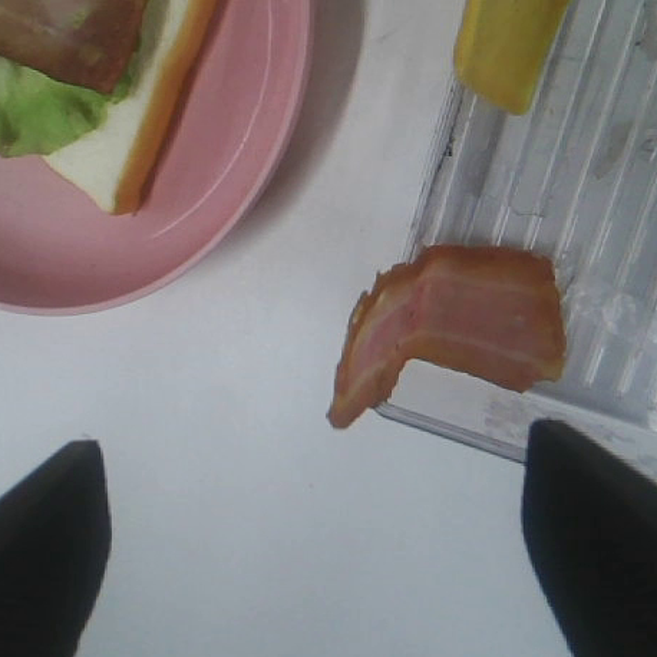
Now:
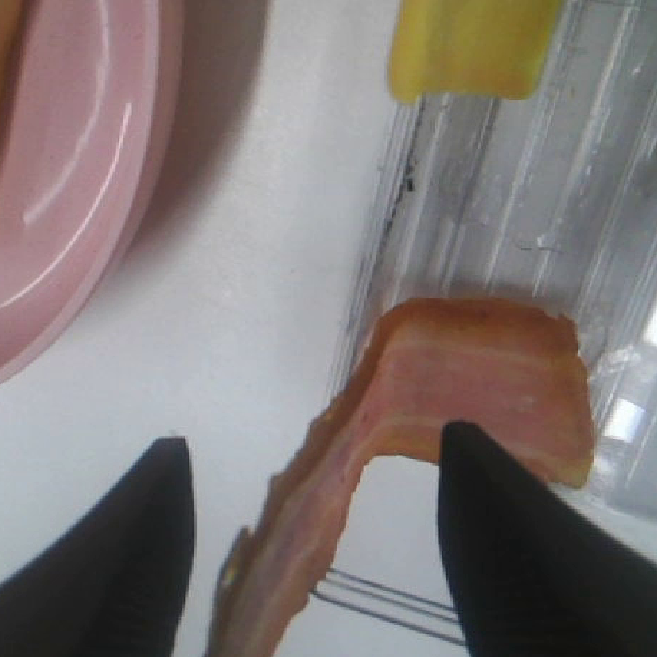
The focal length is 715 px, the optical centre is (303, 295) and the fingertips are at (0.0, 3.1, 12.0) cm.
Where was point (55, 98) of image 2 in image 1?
[213, 106]
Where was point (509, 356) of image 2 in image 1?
[508, 287]
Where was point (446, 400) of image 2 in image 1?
[464, 320]
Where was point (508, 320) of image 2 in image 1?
[508, 261]
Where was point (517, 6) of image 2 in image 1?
[515, 53]
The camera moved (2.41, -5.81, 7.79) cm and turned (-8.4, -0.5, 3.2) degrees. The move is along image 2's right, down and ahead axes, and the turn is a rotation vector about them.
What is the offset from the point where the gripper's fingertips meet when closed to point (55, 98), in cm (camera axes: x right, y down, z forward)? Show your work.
Match in image 1: (213, 106)
Lens distortion: small
Corrected for the turn = (213, 106) rotated by (8.4, 0.5, -3.2) degrees = (201, -6)
Shift in x = 201 − 55 = 146 px
Pixels from centre = 201 − 303 = -102 px
Depth = (focal length × move right − pixels from centre × move ahead) / shift = (715 × 2.41 − (-102) × 7.79) / 146 = (1723.15 − (-794.58)) / 146 = 2517.73 / 146 = 17.2 cm
Right of the camera = (x − centre x) × depth / focal length = (55 − 303) × 17.2 / 715 = -6.0 cm
Down from the camera = (y − centre y) × depth / focal length = (98 − 295) × 17.2 / 715 = -4.7 cm
Offset = (right, down, depth) − fingertips = (-6.0, -4.7, 17.2) − (0.0, 3.1, 12.0) = (-6.0, -7.8, 5.2) cm
Between the fingers? no
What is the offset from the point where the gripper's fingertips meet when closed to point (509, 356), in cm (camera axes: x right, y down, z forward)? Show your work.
Match in image 1: (508, 287)
Lens distortion: small
Corrected for the turn = (508, 287) rotated by (8.4, 0.5, -3.2) degrees = (514, 169)
Shift in y = 169 − 356 = -187 px
Pixels from centre = 169 − 295 = -126 px
Depth = (focal length × move down − pixels from centre × move ahead) / shift = (715 × (-5.81) − (-126) × 7.79) / (-187) = (-4154.15 − (-981.54)) / (-187) = -3172.61 / (-187) = 17.0 cm
Right of the camera = (x − centre x) × depth / focal length = (509 − 303) × 17.0 / 715 = 4.9 cm
Down from the camera = (y − centre y) × depth / focal length = (356 − 295) × 17.0 / 715 = 1.5 cm
Offset = (right, down, depth) − fingertips = (4.9, 1.5, 17.0) − (0.0, 3.1, 12.0) = (4.9, -1.6, 5.0) cm
Between the fingers? no
